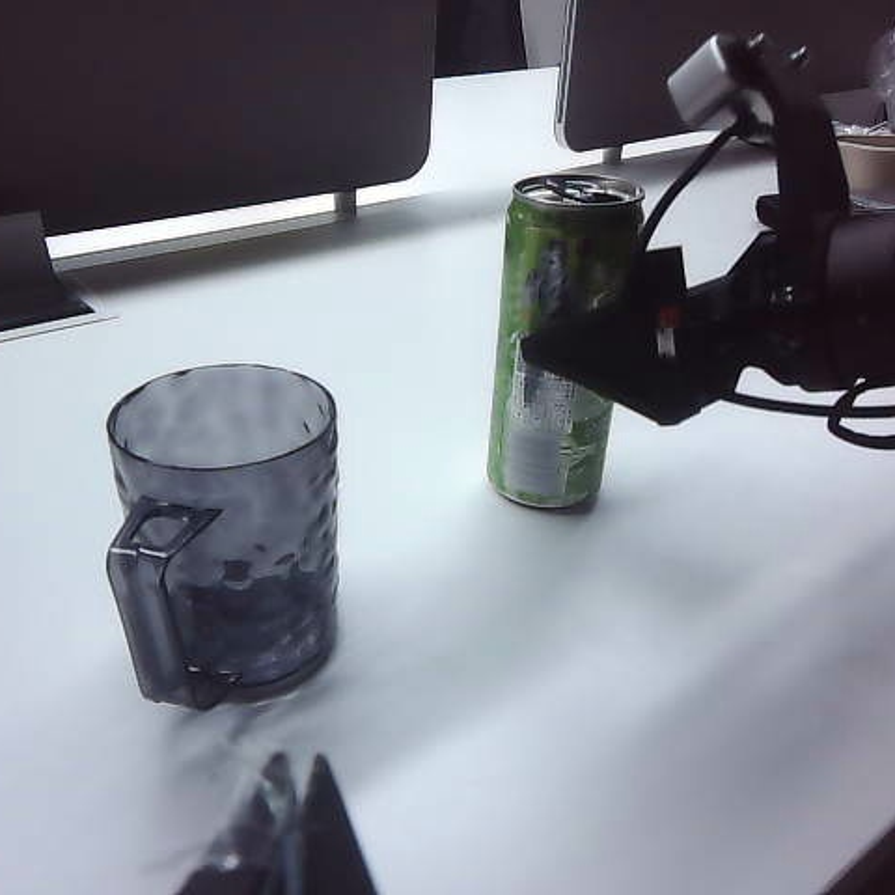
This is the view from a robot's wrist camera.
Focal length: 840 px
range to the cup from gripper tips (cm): 16.6
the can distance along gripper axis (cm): 27.0
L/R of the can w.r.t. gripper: right
